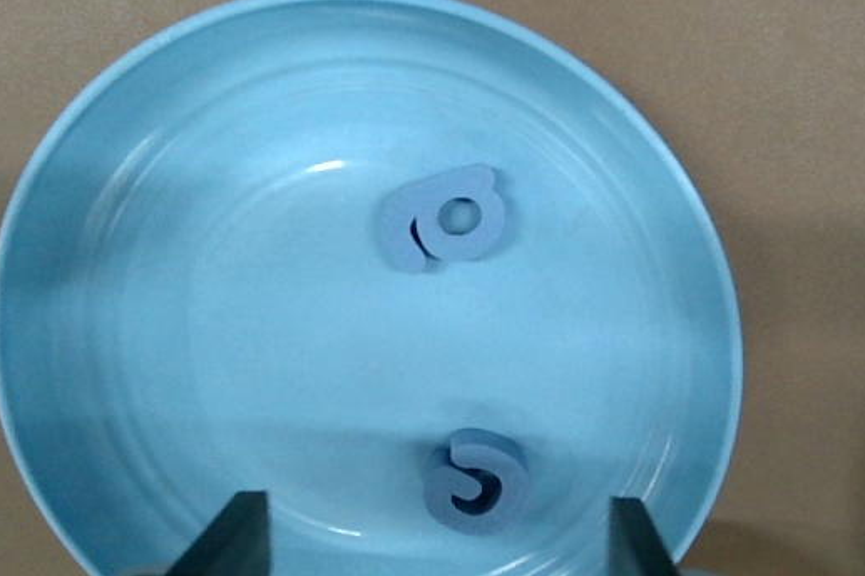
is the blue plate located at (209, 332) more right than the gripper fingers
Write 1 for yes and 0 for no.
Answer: 0
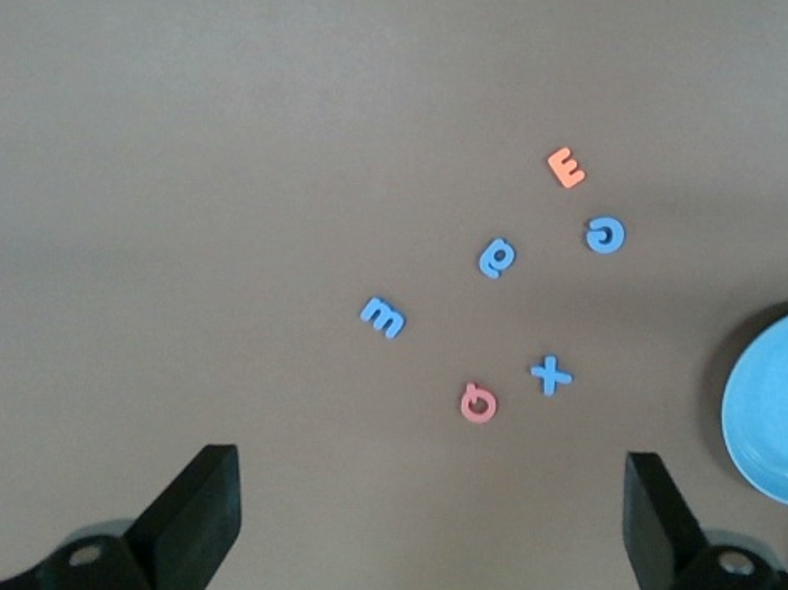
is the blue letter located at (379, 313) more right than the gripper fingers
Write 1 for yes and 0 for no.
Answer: 0
